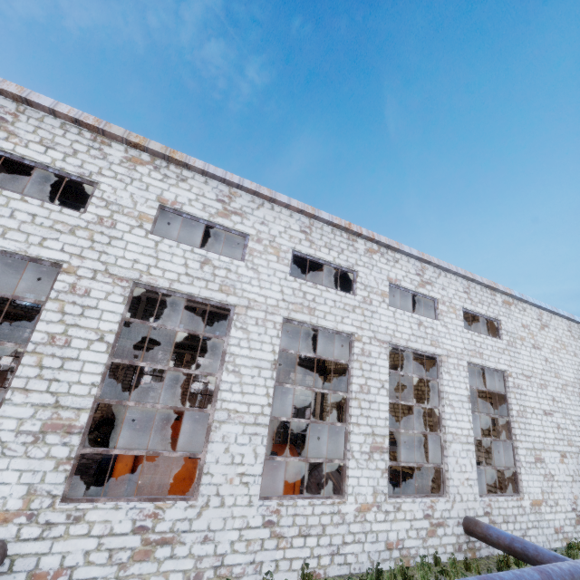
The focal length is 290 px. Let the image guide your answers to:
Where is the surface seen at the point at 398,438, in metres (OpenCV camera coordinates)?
(7.29, 9.97, 19.52)

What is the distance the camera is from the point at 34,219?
7.27 m

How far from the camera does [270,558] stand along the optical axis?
24.7 ft

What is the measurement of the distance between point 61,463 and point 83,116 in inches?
352

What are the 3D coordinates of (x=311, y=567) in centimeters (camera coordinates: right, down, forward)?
(58, 755, 789)

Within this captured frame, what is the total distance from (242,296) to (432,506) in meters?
9.79

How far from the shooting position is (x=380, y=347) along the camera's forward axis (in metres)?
10.9

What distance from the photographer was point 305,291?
1017cm

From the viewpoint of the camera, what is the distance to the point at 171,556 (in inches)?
263

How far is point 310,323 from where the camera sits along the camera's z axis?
992 cm

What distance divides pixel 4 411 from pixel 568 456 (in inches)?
865

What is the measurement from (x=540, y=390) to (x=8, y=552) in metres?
20.3

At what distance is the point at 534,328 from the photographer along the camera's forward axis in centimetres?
1594

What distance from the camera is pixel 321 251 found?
10.9 meters

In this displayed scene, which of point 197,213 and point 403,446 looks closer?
point 197,213

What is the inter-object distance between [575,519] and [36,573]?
1999 cm

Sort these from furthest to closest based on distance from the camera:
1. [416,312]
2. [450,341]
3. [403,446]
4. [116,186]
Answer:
[416,312]
[403,446]
[450,341]
[116,186]

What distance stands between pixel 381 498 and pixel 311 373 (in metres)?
19.2

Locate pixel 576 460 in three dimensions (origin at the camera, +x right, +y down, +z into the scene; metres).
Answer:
(14.24, 8.48, 14.40)

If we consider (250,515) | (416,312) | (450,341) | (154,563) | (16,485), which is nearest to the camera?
(16,485)

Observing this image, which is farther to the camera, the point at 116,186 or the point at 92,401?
the point at 116,186

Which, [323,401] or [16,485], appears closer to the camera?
[16,485]

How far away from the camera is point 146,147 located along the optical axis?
8.77m
